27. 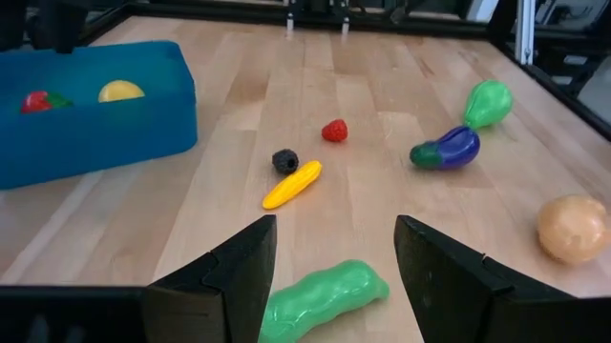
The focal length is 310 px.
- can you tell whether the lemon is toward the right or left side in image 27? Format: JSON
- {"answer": "left"}
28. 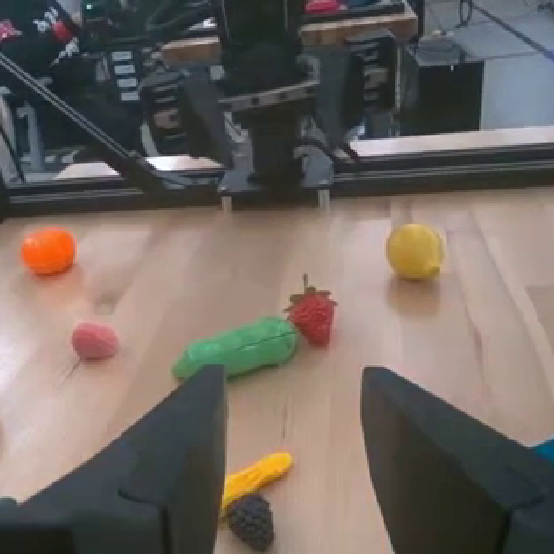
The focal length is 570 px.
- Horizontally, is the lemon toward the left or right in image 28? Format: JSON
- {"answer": "right"}
